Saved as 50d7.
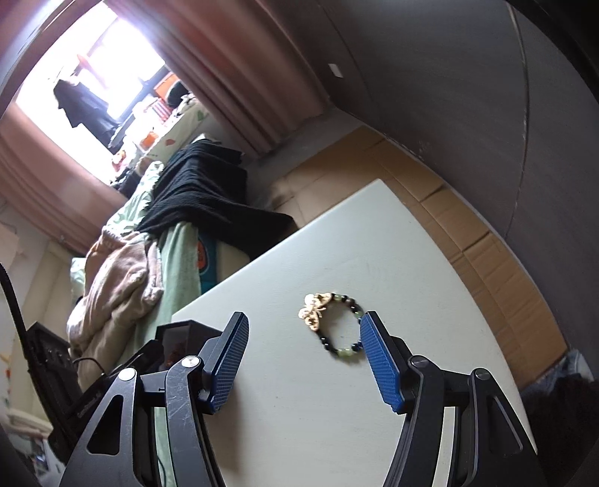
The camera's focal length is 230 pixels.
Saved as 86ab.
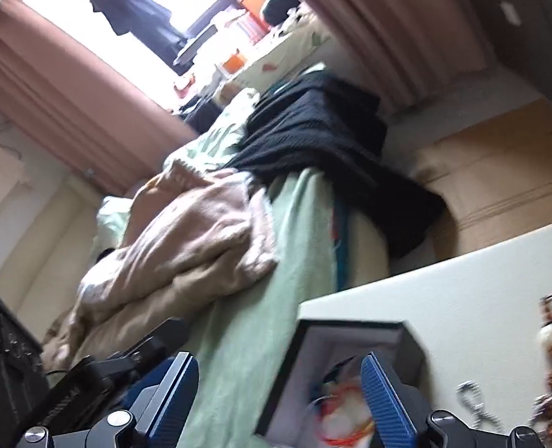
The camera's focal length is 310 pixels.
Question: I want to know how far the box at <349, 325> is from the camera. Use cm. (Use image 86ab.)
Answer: 23.6 cm or so.

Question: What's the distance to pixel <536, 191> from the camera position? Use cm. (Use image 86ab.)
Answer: Roughly 65.5 cm.

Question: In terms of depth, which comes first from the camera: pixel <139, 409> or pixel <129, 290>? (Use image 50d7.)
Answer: Pixel <139, 409>, it seems.

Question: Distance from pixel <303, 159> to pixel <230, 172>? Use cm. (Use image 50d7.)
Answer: That's roughly 44.2 cm.

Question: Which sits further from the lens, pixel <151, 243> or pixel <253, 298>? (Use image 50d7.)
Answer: I think pixel <151, 243>.

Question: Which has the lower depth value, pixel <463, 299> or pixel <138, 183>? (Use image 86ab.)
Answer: Pixel <463, 299> is nearer.

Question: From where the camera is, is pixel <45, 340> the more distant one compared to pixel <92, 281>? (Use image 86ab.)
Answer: Yep.

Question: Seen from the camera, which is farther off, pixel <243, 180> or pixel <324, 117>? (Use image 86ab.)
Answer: Pixel <324, 117>.

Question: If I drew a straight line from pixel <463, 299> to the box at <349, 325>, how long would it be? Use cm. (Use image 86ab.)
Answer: About 10.6 cm.

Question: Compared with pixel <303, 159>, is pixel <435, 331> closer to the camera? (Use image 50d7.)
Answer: Yep.

